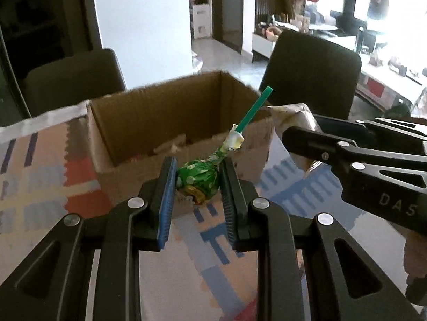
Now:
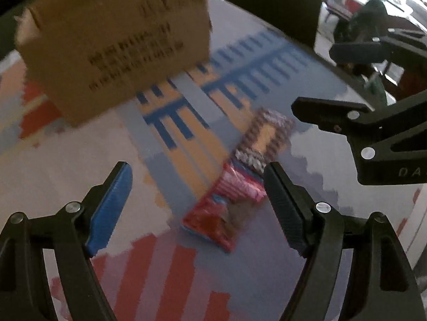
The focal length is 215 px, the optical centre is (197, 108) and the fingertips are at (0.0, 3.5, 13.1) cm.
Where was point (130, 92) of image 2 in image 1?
[188, 207]
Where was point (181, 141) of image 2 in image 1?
[233, 258]
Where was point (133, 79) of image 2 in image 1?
[193, 198]
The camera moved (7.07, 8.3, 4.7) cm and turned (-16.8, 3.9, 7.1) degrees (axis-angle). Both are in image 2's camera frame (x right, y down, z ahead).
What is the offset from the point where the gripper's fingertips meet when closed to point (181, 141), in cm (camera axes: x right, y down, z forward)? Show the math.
Match in image 1: (233, 258)
Lens distortion: too large to triangulate
Estimated depth ≈ 24.7 cm
Right of the camera = (x − centre x) × depth ÷ focal length = (181 − 197) × 24.7 ÷ 215 = -1.8 cm
Down from the camera = (y − centre y) × depth ÷ focal length = (141 − 108) × 24.7 ÷ 215 = 3.8 cm
Offset = (right, down, depth) − fingertips = (-1.8, 3.8, 24.7) − (0.0, 3.5, 13.1) = (-1.8, 0.3, 11.6) cm
Between the fingers? no
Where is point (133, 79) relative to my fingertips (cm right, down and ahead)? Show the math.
Match in image 1: (193, 198)
Lens distortion: too large to triangulate
Estimated depth ≈ 27.3 cm
Right of the camera ≈ -8.4 cm
Down from the camera ≈ -3.8 cm
Offset = (right, down, depth) − fingertips = (-8.4, -3.8, 27.3) − (0.0, 3.5, 13.1) = (-8.4, -7.3, 14.2) cm
Between the fingers? no
